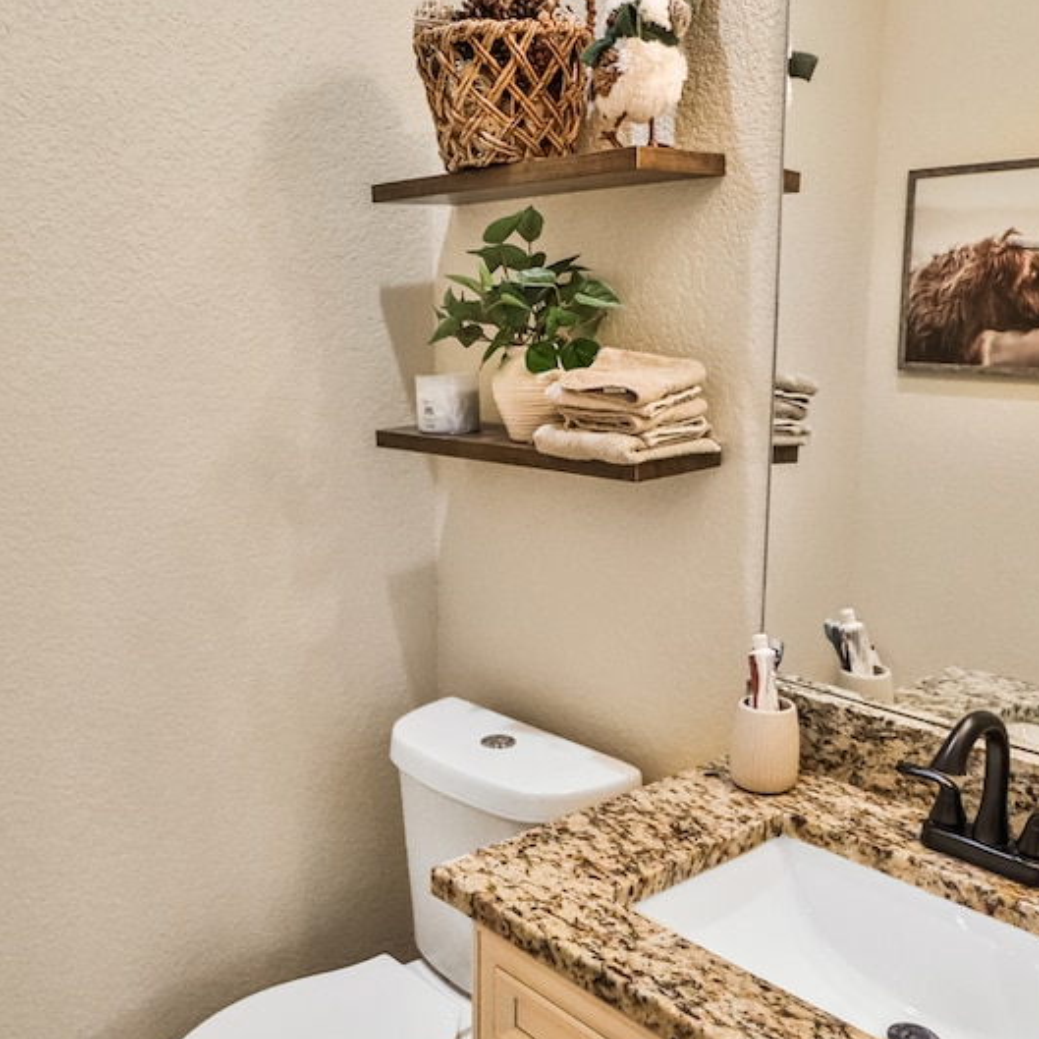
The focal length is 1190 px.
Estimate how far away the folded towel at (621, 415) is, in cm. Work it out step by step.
Opposite edges: (554, 419), (707, 406)
Actual span: about 19.2 cm
Apparent span = sqrt((707 - 554)^2 + (419 - 406)^2) = 154 px
Distance from the camera = focal length * actual span / apparent span = 1190 * 19.2 / 154 = 148.4 cm
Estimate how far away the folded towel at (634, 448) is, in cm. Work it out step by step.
Opposite edges: (534, 437), (719, 452)
Actual span: about 23.2 cm
Apparent span = sqrt((719 - 534)^2 + (452 - 437)^2) = 186 px
Distance from the camera = focal length * actual span / apparent span = 1190 * 23.2 / 186 = 148.4 cm
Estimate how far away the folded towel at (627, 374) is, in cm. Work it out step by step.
Opposite edges: (552, 384), (705, 380)
Actual span: about 19.2 cm
Apparent span = sqrt((705 - 552)^2 + (384 - 380)^2) = 153 px
Distance from the camera = focal length * actual span / apparent span = 1190 * 19.2 / 153 = 149.3 cm
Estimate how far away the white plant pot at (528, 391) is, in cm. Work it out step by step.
Opposite edges: (521, 349), (521, 443)
Actual span: about 12.8 cm
Apparent span = 443 - 349 = 94 px
Distance from the camera = focal length * actual span / apparent span = 1190 * 12.8 / 94 = 162.0 cm
